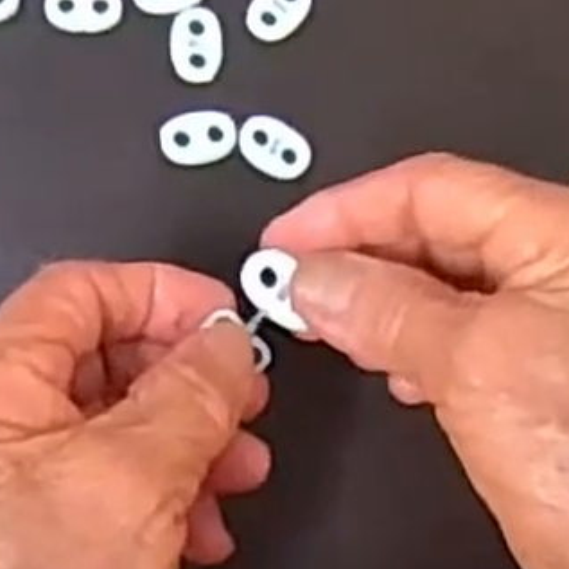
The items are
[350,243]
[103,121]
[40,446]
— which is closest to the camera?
[40,446]

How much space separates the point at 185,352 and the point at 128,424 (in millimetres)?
31

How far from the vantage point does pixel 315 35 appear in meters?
0.40

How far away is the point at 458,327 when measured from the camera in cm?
28.1

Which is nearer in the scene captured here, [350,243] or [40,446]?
[40,446]

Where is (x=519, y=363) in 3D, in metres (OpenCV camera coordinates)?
(0.048, 0.016, 0.275)

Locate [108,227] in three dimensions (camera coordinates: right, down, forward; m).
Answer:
(-0.052, -0.017, 0.393)

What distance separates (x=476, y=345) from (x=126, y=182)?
0.15 m

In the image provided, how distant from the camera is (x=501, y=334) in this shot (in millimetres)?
278

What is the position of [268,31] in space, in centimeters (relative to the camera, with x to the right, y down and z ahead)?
(-0.5, -7.7, 39.7)

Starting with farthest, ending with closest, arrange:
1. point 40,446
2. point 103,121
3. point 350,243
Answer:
point 103,121 > point 350,243 > point 40,446

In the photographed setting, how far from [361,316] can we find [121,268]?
5.7cm

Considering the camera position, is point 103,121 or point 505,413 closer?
point 505,413

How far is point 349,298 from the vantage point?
1.025 ft

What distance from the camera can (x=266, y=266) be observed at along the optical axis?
32.2 centimetres

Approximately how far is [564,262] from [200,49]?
155 millimetres

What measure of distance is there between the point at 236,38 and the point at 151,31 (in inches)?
1.01

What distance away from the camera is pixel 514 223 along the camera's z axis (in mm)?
289

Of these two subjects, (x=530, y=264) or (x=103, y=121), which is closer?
(x=530, y=264)

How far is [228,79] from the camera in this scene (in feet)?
1.30

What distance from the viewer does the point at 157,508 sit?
0.878 ft

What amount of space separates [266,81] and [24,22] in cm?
7.5

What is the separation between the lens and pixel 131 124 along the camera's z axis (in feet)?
1.29
